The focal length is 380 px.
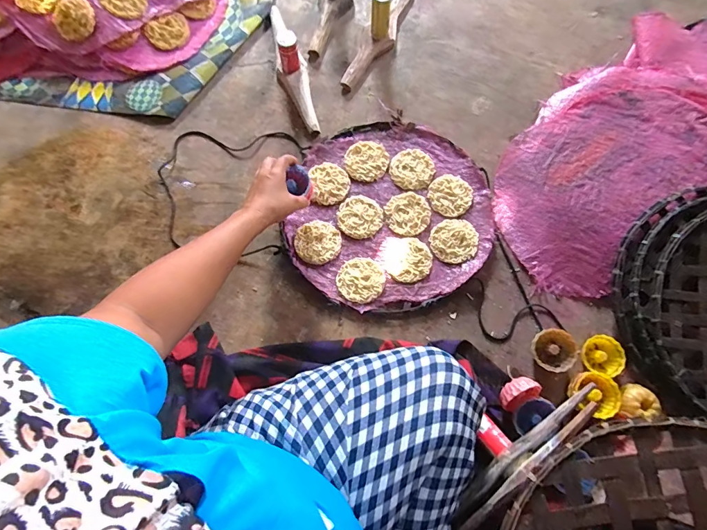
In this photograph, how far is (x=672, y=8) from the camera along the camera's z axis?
77.0 cm

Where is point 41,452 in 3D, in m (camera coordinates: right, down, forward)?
(-0.130, 0.078, 0.165)

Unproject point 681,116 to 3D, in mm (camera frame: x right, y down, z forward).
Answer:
(565, -256, 643)

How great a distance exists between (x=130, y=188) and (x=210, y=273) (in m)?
0.36

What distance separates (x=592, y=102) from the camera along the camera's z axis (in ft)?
2.18

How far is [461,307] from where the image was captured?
626mm

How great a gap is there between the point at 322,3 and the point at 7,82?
0.61 meters

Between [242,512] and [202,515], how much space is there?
30 millimetres

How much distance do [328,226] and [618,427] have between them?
1.567 ft

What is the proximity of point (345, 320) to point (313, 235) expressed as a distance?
0.15 meters

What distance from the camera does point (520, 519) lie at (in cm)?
35.1

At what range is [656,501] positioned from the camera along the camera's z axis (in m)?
0.36

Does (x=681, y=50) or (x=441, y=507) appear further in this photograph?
(x=681, y=50)

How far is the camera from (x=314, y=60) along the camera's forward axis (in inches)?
30.31

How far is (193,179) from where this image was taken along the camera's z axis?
2.278 ft

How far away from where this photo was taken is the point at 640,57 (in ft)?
2.37

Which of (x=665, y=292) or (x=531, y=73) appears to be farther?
(x=531, y=73)

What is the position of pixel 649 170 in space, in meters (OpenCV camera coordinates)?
(0.501, -0.160, 0.631)

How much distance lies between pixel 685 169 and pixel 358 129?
558 mm

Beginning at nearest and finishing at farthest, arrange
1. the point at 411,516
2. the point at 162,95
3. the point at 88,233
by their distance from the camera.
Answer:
the point at 411,516 → the point at 88,233 → the point at 162,95

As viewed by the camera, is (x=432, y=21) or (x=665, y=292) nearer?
(x=665, y=292)

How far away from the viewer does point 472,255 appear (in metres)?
0.64

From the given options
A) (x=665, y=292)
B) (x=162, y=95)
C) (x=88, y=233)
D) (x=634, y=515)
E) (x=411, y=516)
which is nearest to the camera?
(x=634, y=515)
